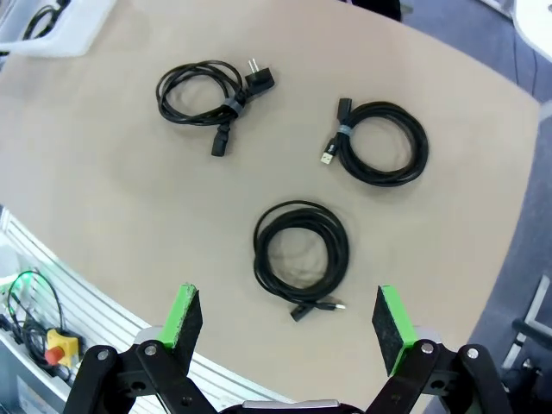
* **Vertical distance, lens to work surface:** 16.4 inches
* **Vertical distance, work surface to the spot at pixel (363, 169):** 0.7 inches
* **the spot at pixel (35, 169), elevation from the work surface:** 0.0 inches
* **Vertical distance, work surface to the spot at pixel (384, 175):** 0.7 inches
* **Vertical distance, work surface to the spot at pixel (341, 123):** 0.7 inches
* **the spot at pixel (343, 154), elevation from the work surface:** 0.7 inches
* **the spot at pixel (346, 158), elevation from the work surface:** 0.6 inches
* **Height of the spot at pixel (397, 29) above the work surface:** 0.0 inches
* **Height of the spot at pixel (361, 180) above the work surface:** 0.7 inches
